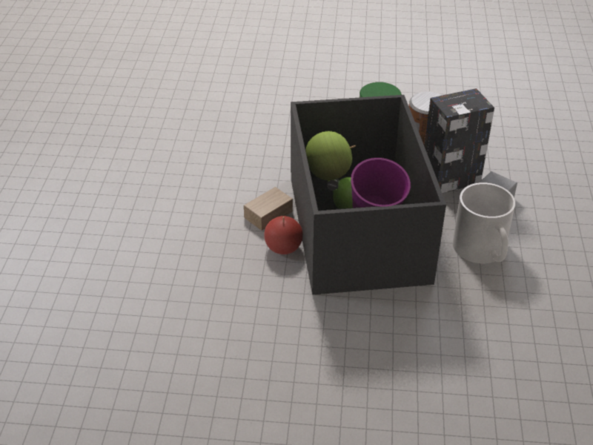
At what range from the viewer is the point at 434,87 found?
186.3 cm

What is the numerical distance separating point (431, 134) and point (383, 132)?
8.6cm

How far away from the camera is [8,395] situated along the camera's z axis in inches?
49.34

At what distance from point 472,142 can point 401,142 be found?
4.89 inches

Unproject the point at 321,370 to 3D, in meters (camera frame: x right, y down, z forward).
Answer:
(0.037, 0.217, 1.290)

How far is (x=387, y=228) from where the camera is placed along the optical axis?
4.357 feet

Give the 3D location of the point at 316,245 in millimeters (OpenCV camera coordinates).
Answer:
(31, 34, 1334)

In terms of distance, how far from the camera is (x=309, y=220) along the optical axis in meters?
1.36

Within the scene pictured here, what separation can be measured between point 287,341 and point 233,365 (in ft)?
0.30

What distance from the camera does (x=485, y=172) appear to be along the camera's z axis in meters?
1.65

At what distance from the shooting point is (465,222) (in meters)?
1.42

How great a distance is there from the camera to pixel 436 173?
1575 millimetres

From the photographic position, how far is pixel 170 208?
156.3 cm

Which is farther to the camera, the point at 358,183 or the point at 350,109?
the point at 350,109

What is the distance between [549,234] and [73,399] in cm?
83.3

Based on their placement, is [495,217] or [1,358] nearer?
[1,358]

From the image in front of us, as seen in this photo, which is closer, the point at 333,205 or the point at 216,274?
the point at 216,274

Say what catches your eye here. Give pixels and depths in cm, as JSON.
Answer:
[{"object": "mug", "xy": [480, 230], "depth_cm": 141.4}, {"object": "cup", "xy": [379, 184], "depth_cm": 139.2}]
